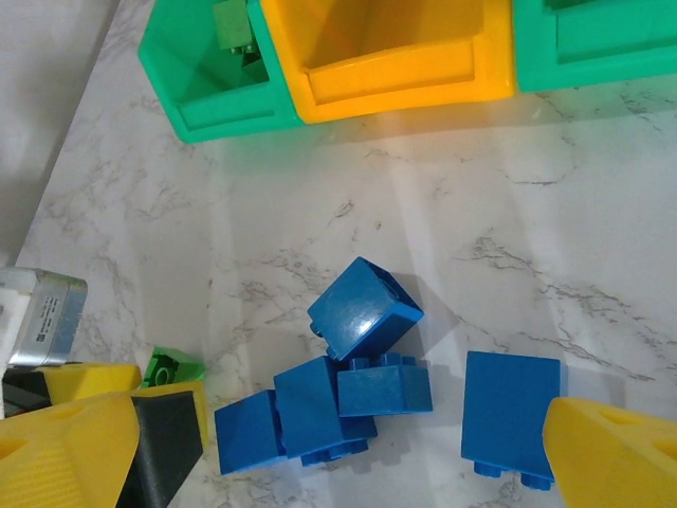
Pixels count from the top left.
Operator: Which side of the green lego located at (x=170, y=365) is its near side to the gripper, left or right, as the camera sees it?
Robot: Right
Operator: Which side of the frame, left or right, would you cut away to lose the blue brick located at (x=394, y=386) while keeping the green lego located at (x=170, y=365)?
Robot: Right
